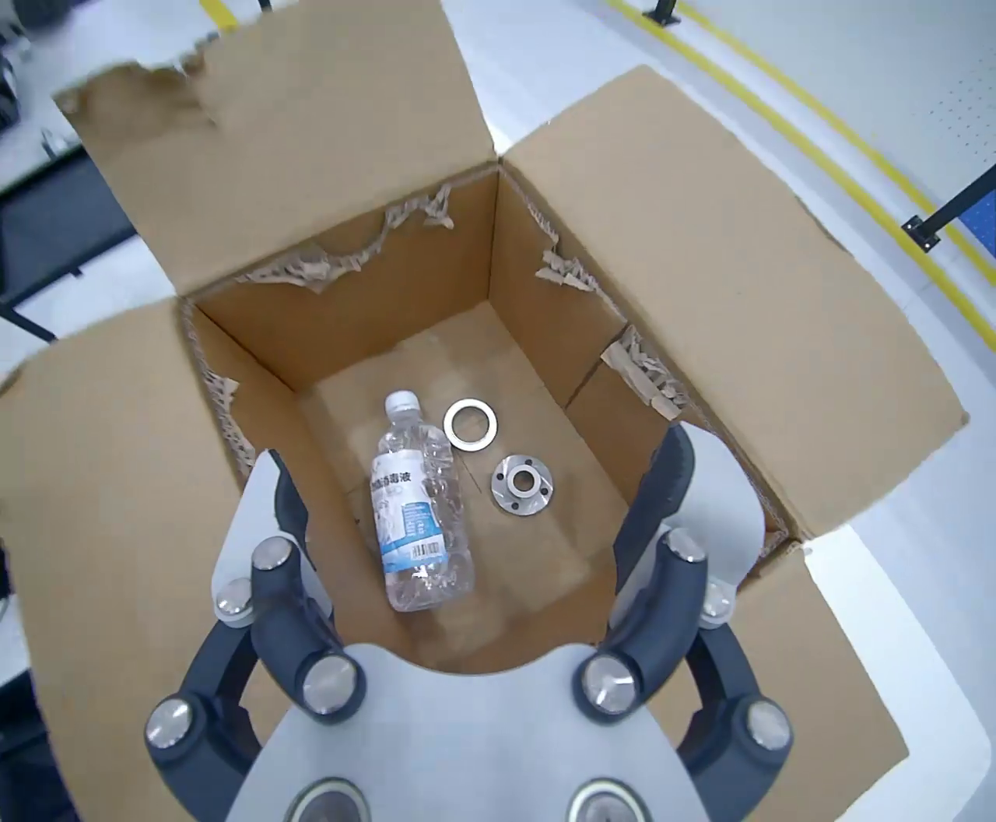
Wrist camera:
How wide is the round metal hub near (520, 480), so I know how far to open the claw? The span of the round metal hub near (520, 480) from edge to edge is 0.06 m.
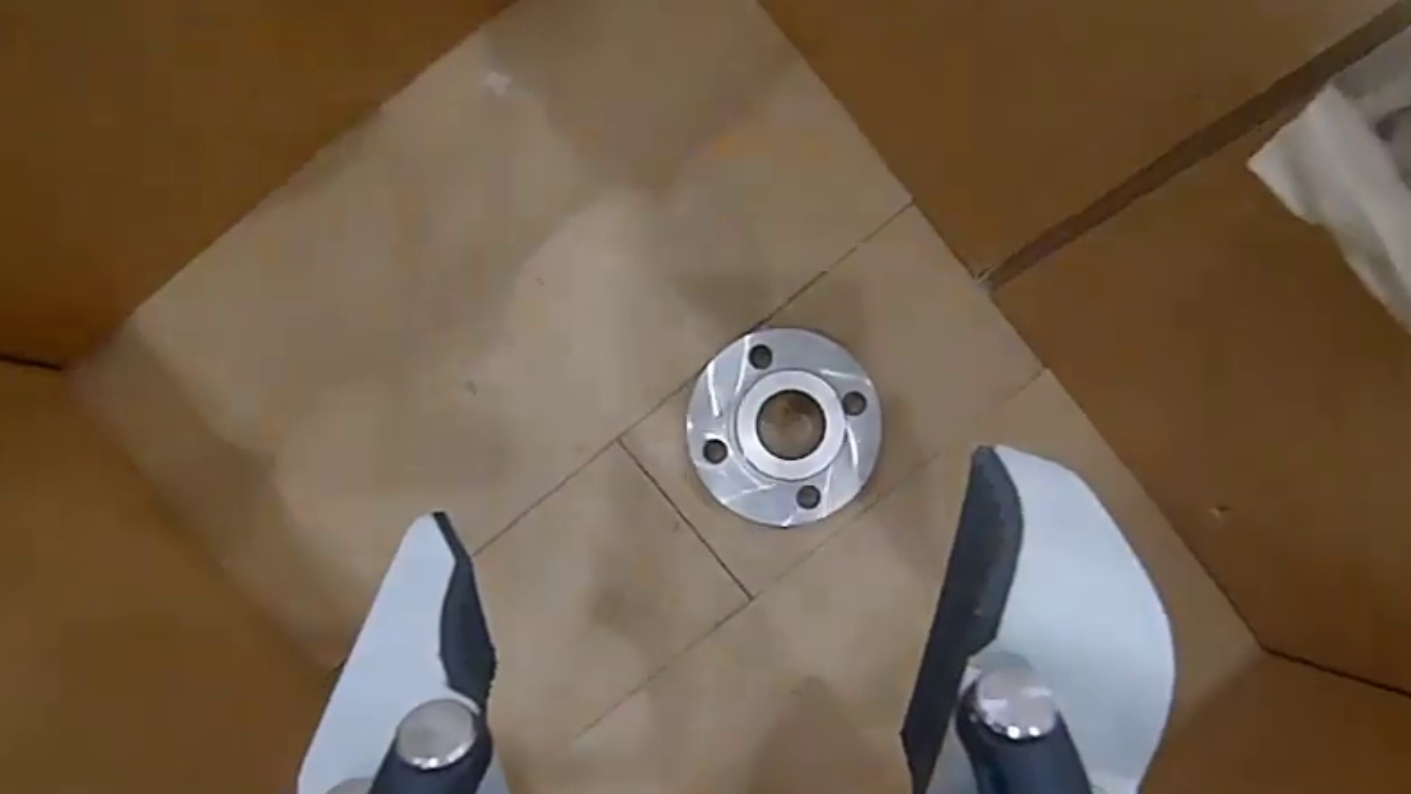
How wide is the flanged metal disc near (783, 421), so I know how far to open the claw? The span of the flanged metal disc near (783, 421) from edge to edge is 0.06 m.
